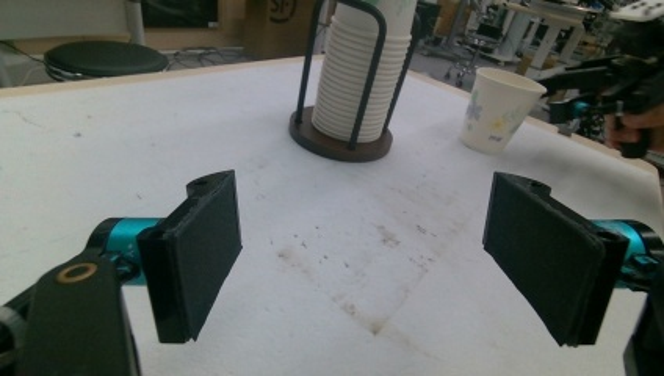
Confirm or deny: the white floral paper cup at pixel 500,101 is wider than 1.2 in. Yes.
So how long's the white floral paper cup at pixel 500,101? It's 3.8 in long.
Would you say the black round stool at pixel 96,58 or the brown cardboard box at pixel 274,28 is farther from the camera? Probably the brown cardboard box.
